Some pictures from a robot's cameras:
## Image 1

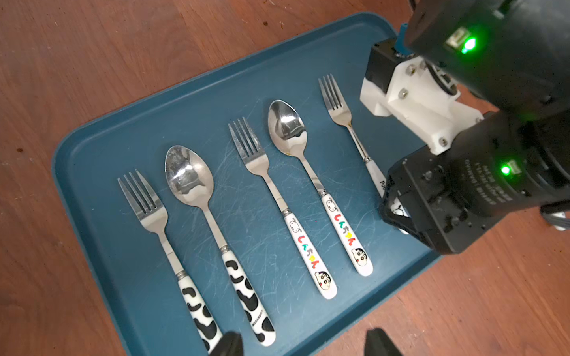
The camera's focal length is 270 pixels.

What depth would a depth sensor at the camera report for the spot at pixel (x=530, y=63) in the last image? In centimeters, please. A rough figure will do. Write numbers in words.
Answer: ten centimetres
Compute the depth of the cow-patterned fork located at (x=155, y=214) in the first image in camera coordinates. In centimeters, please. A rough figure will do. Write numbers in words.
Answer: twenty-five centimetres
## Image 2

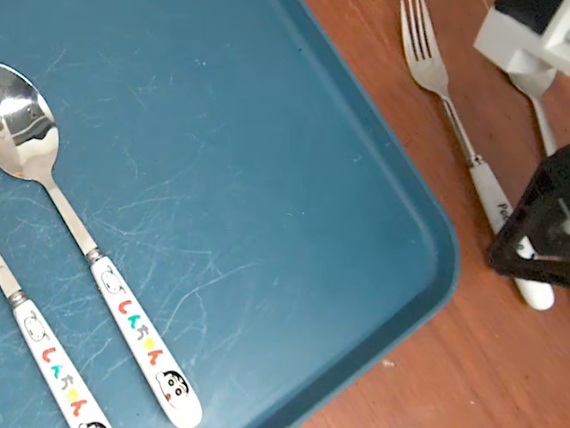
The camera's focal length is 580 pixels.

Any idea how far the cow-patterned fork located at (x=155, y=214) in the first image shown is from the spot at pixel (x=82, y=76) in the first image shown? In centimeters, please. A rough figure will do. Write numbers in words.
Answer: fifteen centimetres
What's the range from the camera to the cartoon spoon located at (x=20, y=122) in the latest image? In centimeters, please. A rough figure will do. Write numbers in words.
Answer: twenty-four centimetres
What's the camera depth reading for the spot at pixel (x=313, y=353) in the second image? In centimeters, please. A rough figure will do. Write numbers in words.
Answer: thirty-one centimetres
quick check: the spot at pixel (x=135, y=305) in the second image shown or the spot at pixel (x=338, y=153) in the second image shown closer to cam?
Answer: the spot at pixel (x=135, y=305) in the second image shown
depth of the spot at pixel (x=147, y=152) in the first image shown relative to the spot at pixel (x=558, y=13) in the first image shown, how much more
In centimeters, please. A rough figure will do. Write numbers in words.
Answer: eighteen centimetres
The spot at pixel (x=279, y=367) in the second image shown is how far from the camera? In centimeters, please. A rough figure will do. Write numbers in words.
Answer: thirty centimetres
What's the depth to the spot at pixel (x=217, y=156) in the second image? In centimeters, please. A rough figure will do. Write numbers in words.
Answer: thirty centimetres
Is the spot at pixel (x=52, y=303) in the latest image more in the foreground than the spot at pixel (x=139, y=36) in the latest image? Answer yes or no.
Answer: yes
